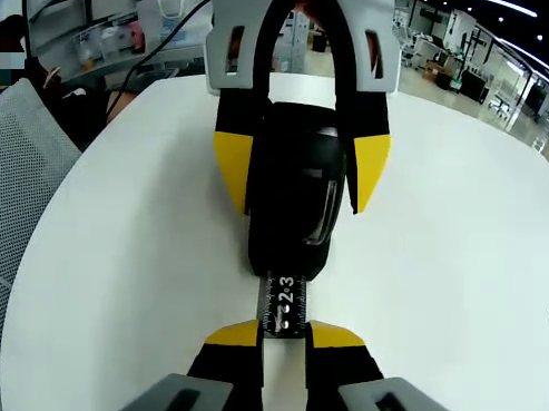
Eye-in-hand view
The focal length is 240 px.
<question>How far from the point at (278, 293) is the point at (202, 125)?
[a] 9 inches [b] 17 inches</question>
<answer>[a]</answer>
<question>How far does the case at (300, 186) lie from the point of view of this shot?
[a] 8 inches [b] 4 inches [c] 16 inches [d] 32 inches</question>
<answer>[b]</answer>
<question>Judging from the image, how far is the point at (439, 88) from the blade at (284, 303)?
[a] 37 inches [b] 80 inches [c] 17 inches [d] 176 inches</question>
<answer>[d]</answer>
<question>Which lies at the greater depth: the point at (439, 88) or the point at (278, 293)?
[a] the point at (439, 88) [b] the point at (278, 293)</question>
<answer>[a]</answer>
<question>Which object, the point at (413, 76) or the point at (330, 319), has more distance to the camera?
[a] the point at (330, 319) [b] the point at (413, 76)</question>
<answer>[b]</answer>
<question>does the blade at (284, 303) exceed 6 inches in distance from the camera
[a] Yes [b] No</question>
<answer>[b]</answer>
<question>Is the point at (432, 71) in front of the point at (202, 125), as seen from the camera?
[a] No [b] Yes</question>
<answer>[a]</answer>
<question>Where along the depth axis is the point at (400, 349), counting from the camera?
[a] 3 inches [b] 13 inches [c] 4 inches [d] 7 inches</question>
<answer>[c]</answer>
